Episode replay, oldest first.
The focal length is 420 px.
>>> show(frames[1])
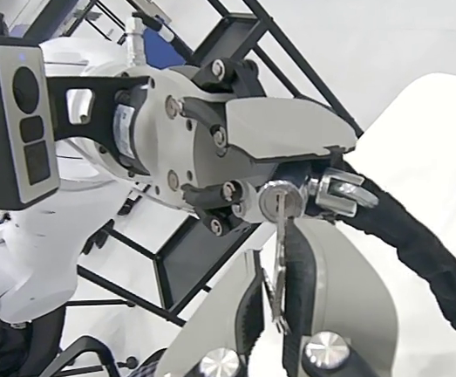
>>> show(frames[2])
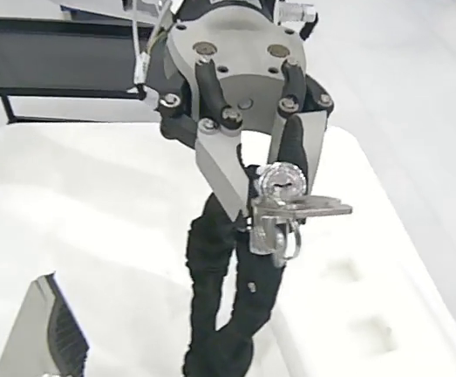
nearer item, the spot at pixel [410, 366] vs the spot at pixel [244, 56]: the spot at pixel [244, 56]
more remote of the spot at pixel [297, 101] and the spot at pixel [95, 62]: the spot at pixel [95, 62]
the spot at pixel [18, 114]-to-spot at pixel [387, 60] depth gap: 797 mm
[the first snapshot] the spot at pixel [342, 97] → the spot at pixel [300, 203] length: 2006 mm
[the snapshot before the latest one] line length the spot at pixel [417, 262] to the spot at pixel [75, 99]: 208 mm
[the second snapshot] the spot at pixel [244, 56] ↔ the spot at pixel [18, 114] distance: 1507 mm
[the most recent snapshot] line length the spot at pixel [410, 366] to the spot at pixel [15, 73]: 1128 mm
